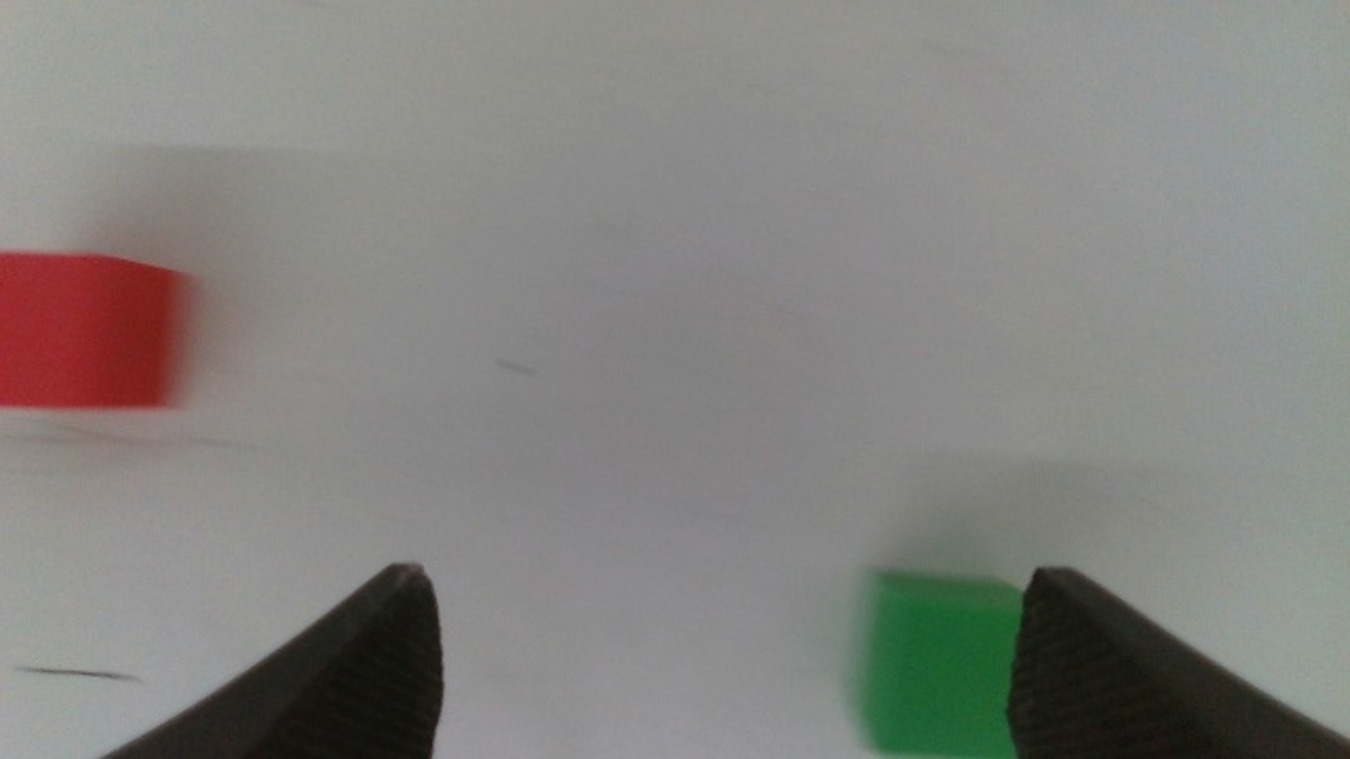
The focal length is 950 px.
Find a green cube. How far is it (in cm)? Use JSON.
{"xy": [943, 620], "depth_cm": 29.0}
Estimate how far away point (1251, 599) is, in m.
0.34
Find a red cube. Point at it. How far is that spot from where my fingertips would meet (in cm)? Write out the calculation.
Where the fingertips would meet: at (727, 632), depth ≈ 11.9 cm
Red cube: at (91, 306), depth ≈ 31.3 cm
Ahead = object depth − fingertip depth = 31.3 − 11.9 = 19.4 cm
Right of the fingertips ≈ -19.7 cm
Down from the fingertips ≈ -5.5 cm
Straight-line distance = √(ahead² + right² + down²) = √(19.4² + (-19.7)² + (-5.5)²) = 28.2 cm
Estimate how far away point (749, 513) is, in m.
0.34
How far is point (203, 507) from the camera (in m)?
0.34
